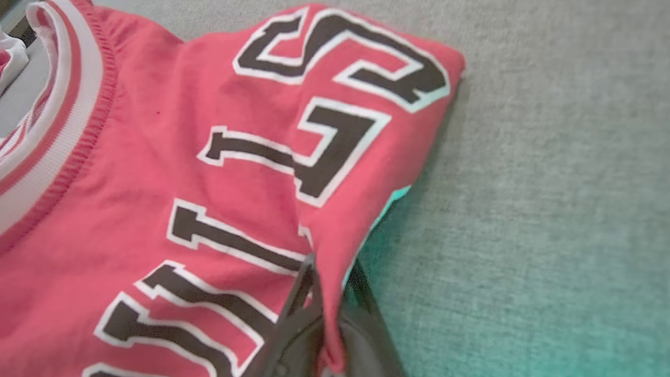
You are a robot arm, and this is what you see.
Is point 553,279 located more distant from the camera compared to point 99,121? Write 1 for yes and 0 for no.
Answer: 0
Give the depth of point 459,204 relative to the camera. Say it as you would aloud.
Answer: Ninety-eight millimetres.
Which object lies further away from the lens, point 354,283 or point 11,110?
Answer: Point 11,110.
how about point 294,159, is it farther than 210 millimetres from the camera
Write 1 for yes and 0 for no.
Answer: 0
